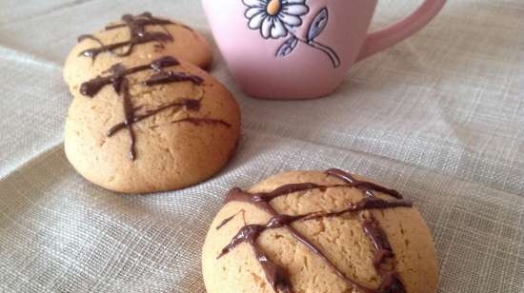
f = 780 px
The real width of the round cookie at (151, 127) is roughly six centimetres.
